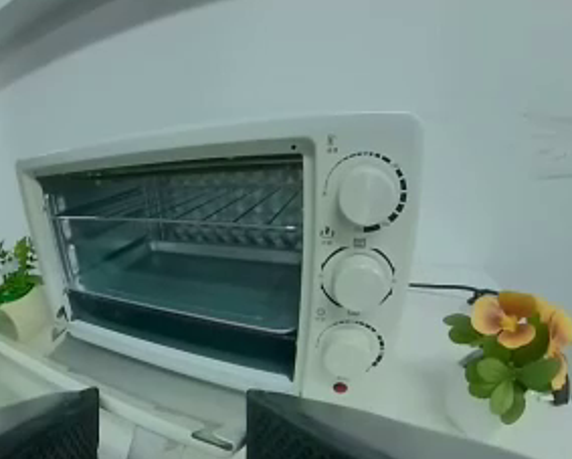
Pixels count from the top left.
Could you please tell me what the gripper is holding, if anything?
It doesn't appear to be holding anything.
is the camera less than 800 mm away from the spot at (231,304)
Yep.
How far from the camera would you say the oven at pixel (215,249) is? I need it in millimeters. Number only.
494
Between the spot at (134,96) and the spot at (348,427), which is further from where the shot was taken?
spot at (134,96)
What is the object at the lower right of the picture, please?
A potted plant with orange flowers.
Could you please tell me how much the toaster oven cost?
Sorry, the photo can't show that.
